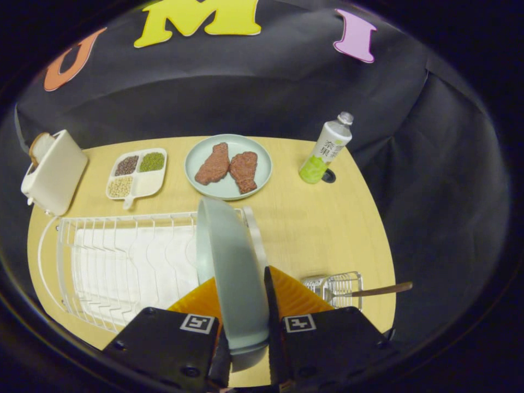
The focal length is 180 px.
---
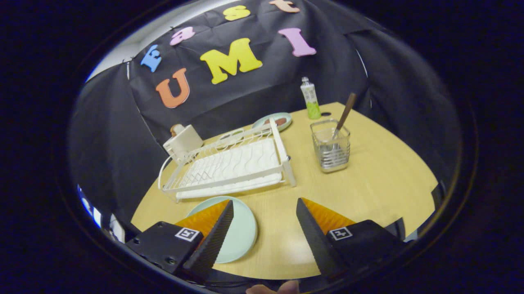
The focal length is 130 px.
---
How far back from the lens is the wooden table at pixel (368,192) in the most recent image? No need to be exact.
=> 18 centimeters
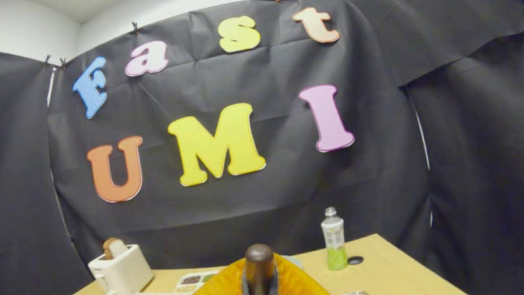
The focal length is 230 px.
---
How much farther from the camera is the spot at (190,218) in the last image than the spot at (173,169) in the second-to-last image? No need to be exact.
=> 24 centimeters
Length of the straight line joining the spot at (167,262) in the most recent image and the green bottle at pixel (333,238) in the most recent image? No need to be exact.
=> 73 centimeters
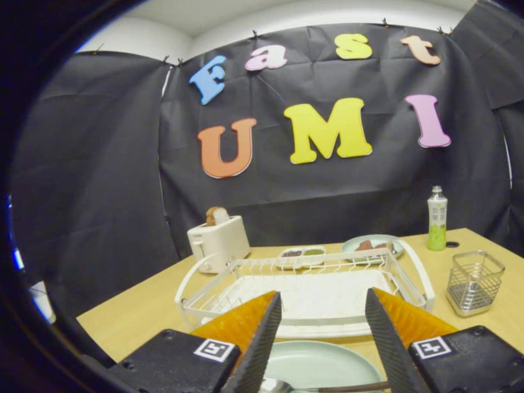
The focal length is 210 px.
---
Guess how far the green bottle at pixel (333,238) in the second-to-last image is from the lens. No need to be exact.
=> 54 centimeters
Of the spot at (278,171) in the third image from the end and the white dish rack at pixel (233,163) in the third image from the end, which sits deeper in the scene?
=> the white dish rack at pixel (233,163) in the third image from the end
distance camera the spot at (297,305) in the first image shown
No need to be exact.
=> 8 centimeters
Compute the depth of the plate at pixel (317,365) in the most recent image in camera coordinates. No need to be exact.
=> 17 centimeters
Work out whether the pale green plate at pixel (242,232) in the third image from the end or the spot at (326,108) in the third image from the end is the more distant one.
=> the spot at (326,108) in the third image from the end
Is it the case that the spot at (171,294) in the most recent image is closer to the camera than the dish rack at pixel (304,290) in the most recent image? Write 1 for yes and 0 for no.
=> 0
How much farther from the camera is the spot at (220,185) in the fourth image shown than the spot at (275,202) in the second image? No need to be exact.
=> 75 centimeters
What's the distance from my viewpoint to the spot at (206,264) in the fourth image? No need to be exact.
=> 61 centimeters
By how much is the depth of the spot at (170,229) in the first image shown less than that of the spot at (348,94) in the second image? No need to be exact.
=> 41 centimeters
